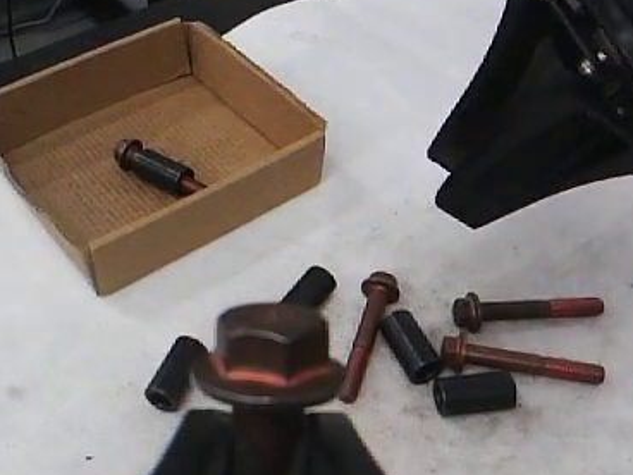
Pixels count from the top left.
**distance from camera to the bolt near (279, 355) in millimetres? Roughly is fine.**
106

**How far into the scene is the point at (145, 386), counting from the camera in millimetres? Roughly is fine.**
404

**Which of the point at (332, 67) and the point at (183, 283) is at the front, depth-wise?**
point at (183, 283)

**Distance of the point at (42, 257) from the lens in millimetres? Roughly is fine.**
461

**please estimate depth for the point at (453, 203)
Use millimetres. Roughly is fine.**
311

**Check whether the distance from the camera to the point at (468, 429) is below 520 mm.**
yes

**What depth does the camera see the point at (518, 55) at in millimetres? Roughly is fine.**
304

